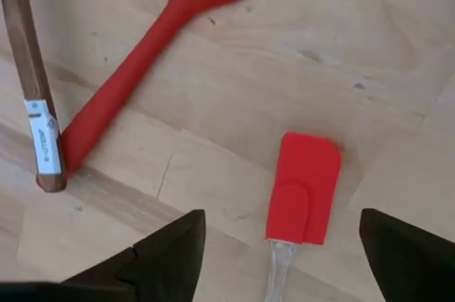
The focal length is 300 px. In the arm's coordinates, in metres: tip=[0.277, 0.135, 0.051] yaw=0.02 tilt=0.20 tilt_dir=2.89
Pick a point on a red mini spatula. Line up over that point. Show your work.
Red mini spatula: pixel (303, 186)
Where the gripper would land: (291, 175)
Gap right in the image ≈ 0.006 m
Gap up in the image ≈ -0.005 m
Image right, in the arm's axes = (cos(yaw), sin(yaw)) = (cos(0.02), sin(0.02)) = (1.000, 0.020)
Image up, in the arm's axes = (-sin(yaw), cos(yaw)) = (-0.020, 1.000)
Move = gap right × image right + gap up × image up = 0.006 × (1.000, 0.020) + (-0.005) × (-0.020, 1.000) = (0.006, -0.005) m
Target = tip + move = (0.277, 0.135) + (0.006, -0.005) = (0.283, 0.130) m
Length of the move = √(0.006² + (-0.005)²) = 0.008 m
Already lined up (within 0.02 m)? 0.008 < 0.02, so yes
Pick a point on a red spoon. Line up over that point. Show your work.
Red spoon: pixel (130, 75)
Where the gripper would land: (291, 175)
Gap right in the image ≈ -0.086 m
Gap up in the image ≈ 0.051 m
Image right, in the arm's axes = (cos(yaw), sin(yaw)) = (cos(0.02), sin(0.02)) = (1.000, 0.020)
Image up, in the arm's axes = (-sin(yaw), cos(yaw)) = (-0.020, 1.000)
Move = gap right × image right + gap up × image up = -0.086 × (1.000, 0.020) + 0.051 × (-0.020, 1.000) = (-0.087, 0.049) m
Target = tip + move = (0.277, 0.135) + (-0.087, 0.049) = (0.190, 0.184) m
Length of the move = √((-0.087)² + 0.049²) = 0.100 m
Already lined up (within 0.02 m)? 0.100 ≥ 0.02, so no
